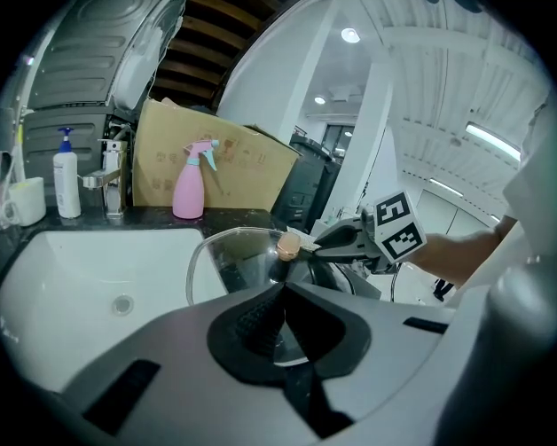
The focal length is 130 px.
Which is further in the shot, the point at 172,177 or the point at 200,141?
the point at 172,177

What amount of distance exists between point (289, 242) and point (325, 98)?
688.7 cm

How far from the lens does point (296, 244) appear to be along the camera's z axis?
8.72 inches

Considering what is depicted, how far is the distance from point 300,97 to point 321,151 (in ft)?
1.529

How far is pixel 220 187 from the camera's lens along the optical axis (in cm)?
40.5

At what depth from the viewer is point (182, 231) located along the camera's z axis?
27.7cm

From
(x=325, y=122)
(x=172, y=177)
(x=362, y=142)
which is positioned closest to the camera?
(x=172, y=177)

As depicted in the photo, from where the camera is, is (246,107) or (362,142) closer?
(246,107)

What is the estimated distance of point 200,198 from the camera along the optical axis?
32.8 centimetres

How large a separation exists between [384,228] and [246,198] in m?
0.441

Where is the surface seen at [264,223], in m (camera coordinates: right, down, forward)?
(-0.046, 0.003, 0.450)

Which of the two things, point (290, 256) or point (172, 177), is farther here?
point (172, 177)

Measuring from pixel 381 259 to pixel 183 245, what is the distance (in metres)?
0.364

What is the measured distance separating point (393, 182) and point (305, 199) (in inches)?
184.77

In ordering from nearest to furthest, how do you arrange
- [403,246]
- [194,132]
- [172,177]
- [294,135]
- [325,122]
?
1. [403,246]
2. [194,132]
3. [172,177]
4. [294,135]
5. [325,122]

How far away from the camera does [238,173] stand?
0.410 metres

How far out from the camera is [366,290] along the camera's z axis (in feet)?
0.867

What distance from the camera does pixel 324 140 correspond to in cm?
582.9

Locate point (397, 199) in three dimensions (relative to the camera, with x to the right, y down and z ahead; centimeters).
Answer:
(18.3, -3.4, 16.3)

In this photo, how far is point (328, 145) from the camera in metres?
5.700

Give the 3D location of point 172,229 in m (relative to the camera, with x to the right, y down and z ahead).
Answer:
(-0.253, 0.016, 0.273)

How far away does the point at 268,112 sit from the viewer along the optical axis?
71.2 cm

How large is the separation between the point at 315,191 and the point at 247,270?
3.959 ft
